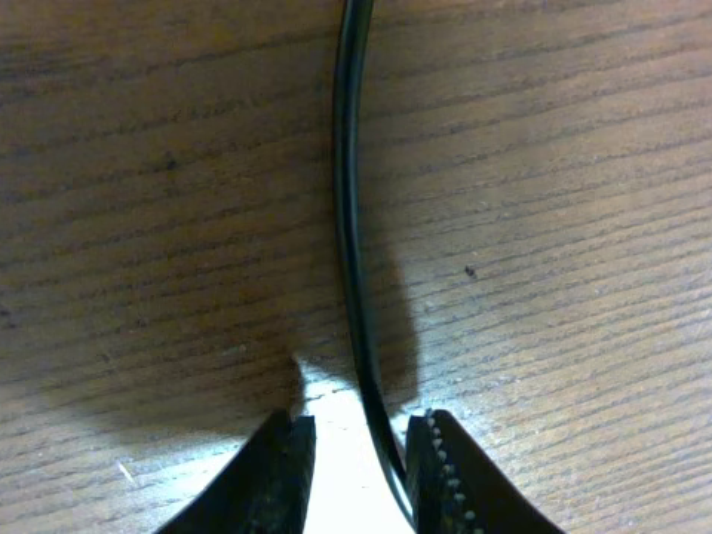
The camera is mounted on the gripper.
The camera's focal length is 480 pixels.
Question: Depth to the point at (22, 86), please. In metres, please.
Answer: 0.073

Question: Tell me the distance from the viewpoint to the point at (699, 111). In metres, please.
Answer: 0.097

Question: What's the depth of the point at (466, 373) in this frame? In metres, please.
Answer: 0.105

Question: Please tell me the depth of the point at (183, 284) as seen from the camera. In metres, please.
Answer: 0.086

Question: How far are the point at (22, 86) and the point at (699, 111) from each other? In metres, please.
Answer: 0.124

